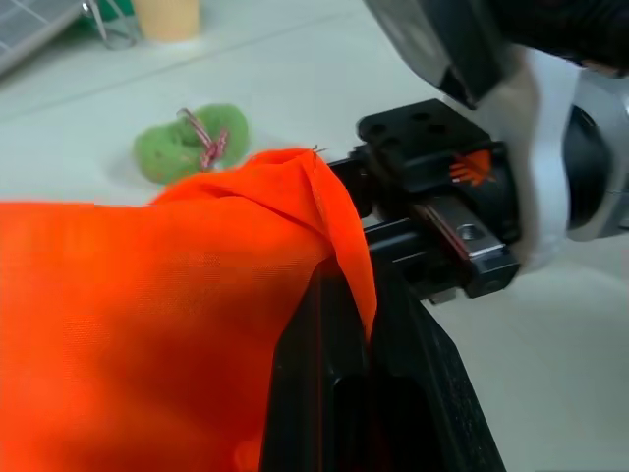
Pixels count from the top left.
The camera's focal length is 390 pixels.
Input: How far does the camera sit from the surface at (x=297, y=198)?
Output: 0.105m
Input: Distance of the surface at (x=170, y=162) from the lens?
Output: 0.229m
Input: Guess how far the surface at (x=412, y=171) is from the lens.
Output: 0.107m
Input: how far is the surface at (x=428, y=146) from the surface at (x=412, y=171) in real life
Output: 0.010m
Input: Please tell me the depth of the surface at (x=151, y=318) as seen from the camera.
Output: 0.104m
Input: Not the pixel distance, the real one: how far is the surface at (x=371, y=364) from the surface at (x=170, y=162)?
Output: 0.202m
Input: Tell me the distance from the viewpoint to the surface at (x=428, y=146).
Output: 0.110m
